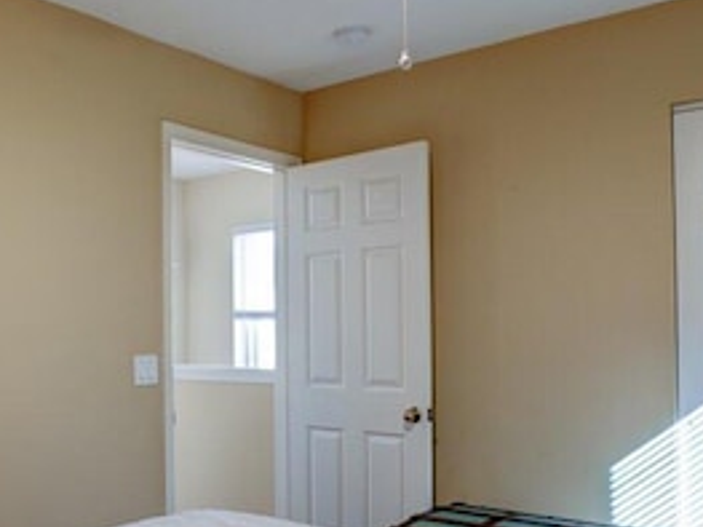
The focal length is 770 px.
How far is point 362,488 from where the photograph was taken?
3.45 m

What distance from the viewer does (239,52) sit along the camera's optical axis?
3421mm

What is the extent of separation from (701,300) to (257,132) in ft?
6.72

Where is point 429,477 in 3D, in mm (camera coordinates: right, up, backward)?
(327, -936, -3290)

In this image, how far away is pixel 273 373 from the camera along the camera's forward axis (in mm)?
4091

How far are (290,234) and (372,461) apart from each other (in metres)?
1.17

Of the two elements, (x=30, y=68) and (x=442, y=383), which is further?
(x=442, y=383)

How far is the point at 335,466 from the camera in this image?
3534 millimetres

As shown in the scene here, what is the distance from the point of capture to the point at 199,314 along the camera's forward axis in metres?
5.61

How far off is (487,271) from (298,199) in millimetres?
999

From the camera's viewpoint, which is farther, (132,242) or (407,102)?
(407,102)

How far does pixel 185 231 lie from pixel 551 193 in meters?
3.23

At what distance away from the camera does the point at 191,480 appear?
4.56 meters

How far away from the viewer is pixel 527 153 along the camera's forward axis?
131 inches

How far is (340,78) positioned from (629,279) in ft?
5.48

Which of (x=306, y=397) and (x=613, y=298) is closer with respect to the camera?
(x=613, y=298)

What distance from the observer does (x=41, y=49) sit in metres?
2.78

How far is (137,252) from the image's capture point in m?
3.05

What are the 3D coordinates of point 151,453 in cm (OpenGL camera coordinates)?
(-82, -77, -299)

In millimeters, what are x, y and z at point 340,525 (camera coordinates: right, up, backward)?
(-57, -1228, -3482)

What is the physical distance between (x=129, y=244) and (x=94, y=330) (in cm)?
38
